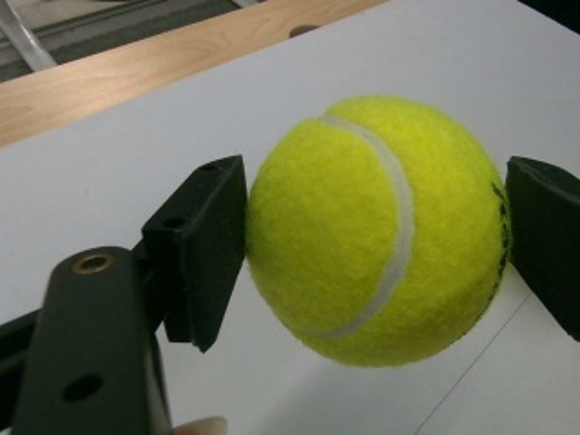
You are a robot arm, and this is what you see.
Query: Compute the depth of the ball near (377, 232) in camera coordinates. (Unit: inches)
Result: 3.2 inches.
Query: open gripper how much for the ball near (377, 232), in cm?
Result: 6.3 centimeters.
